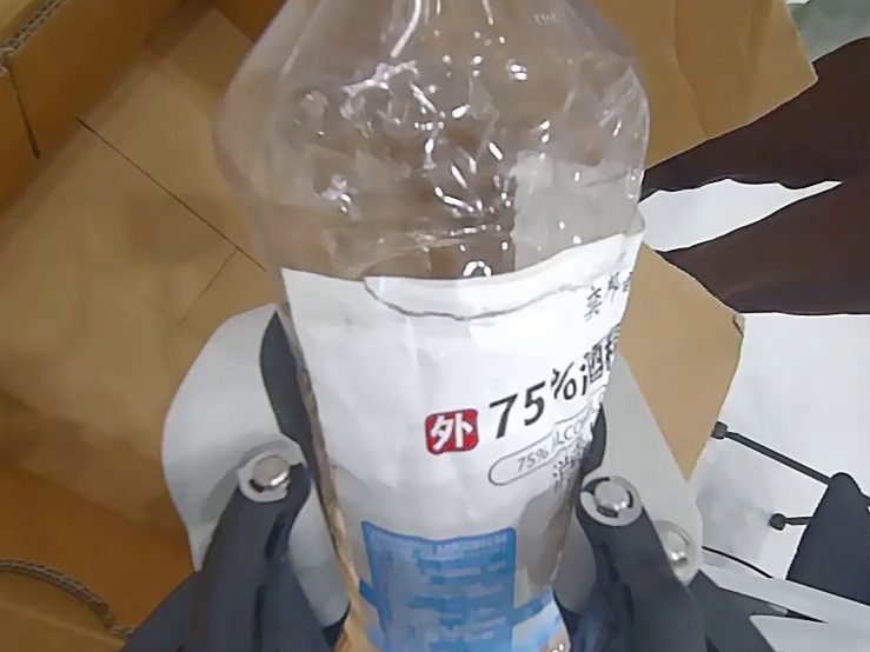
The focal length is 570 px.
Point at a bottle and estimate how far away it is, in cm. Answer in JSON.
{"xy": [431, 138], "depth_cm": 6.4}
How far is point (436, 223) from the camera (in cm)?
6.6
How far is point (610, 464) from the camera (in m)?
0.100
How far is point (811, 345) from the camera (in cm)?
218.3
